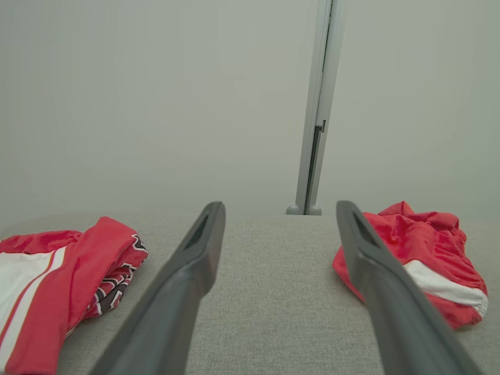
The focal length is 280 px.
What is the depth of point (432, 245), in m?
0.319
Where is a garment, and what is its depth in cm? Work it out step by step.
Pixel: (422, 236)
Endpoints: (398, 203), (485, 312)
Span in the image = √((485 - 398)² + (312 - 203)²) = 139 px
True span ≈ 16.1 cm
Distance = focal length · true span / span in the image = 280 · 16.1 / 139 = 32.4 cm
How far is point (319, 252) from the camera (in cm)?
39.4
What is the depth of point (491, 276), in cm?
37.5
